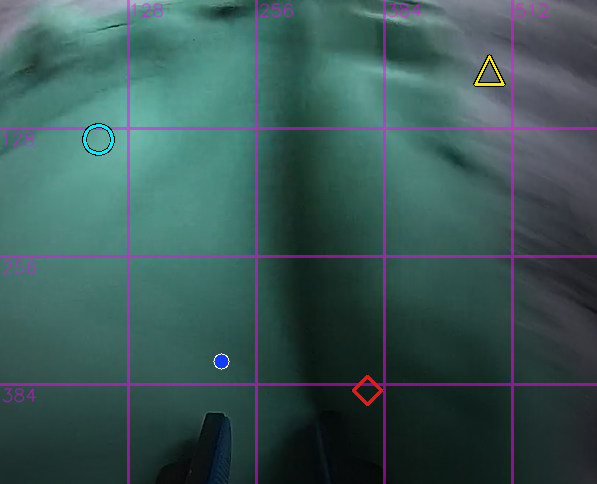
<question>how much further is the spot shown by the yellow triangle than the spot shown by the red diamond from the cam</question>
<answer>In this image, the spot shown by the yellow triangle is behind the spot shown by the red diamond by roughly 0.041 m.</answer>
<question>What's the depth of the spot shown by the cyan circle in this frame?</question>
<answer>The range from the camera to the spot shown by the cyan circle is 0.190 m.</answer>
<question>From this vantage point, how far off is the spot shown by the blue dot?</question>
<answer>From the viewpoint of this photo, the spot shown by the blue dot is 0.134 m away.</answer>
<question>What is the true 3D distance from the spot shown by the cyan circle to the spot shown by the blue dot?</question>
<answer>Going straight from the spot shown by the cyan circle to the spot shown by the blue dot covers 0.124 m.</answer>
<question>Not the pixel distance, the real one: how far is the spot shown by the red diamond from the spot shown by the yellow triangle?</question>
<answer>The spot shown by the red diamond and the spot shown by the yellow triangle sit about 0.132 m from each other.</answer>
